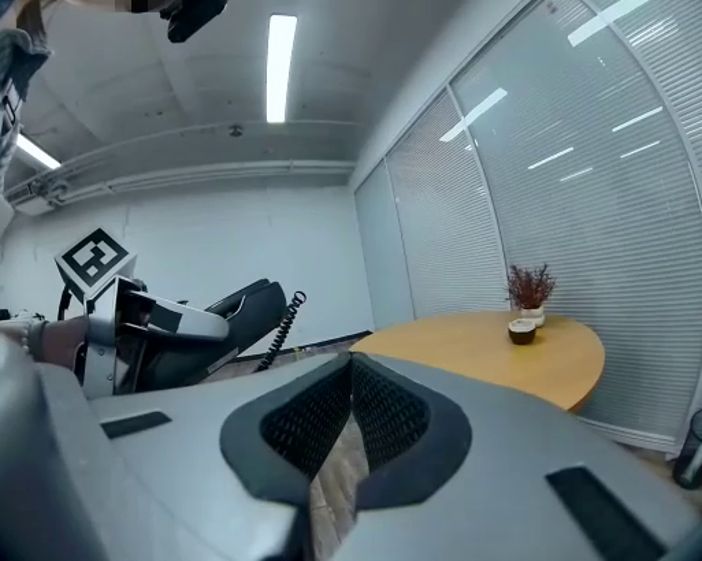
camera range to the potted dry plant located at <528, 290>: 67 cm
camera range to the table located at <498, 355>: 58 cm
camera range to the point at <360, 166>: 256 cm
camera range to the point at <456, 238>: 138 cm
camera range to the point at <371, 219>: 260 cm
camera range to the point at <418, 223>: 175 cm
